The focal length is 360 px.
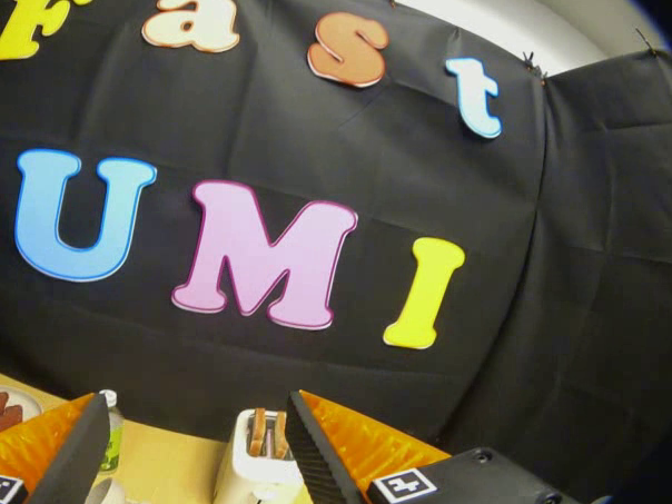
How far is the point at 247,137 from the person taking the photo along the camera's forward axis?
69.8 cm

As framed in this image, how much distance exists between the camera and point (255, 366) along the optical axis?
723 millimetres

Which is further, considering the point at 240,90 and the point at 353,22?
the point at 353,22

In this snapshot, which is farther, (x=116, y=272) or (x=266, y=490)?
(x=116, y=272)

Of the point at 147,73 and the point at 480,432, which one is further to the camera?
the point at 480,432

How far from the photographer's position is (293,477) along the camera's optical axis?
0.411 metres

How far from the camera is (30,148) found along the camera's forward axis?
55.0cm

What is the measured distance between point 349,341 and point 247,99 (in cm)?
63.3

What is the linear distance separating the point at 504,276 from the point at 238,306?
71.6cm

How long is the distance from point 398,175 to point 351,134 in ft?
0.488

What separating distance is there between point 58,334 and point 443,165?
99.4 cm

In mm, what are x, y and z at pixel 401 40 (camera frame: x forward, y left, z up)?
(815, -233, 624)

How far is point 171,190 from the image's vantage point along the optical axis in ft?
2.143

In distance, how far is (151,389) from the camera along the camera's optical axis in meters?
0.657

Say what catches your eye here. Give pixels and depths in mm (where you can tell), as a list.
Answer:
- green-capped bottle (115, 433)
- wooden table (174, 483): 460 mm
- white toaster (254, 482): 387 mm

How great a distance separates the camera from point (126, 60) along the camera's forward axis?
1.991 feet

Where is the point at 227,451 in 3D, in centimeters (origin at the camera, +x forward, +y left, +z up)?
(48.4, 14.3, -36.6)

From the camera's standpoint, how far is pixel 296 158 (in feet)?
2.403
